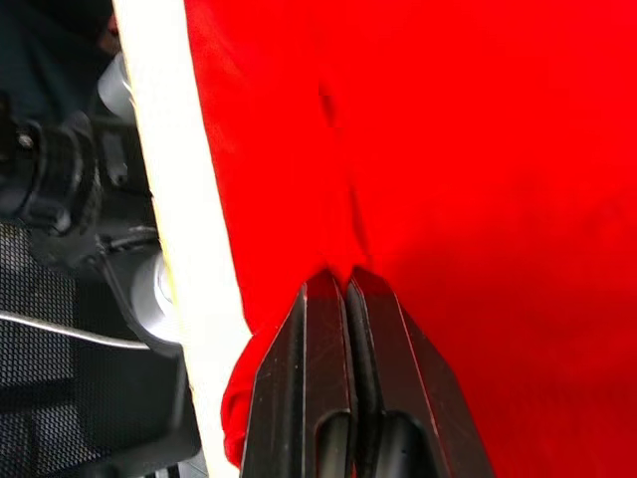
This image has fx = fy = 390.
Estimate depth: the point at x=216, y=358. Measure in cm. Roughly is fine. Roughly 14 centimeters.
How far apart, point to point, are the point at x=360, y=314 and the point at x=339, y=235, in cm? Roughly is fine. They're about 4 centimeters apart.
How far back from the lens is the point at x=197, y=256, in cm? Roughly is fine. Maybe 15 centimeters.
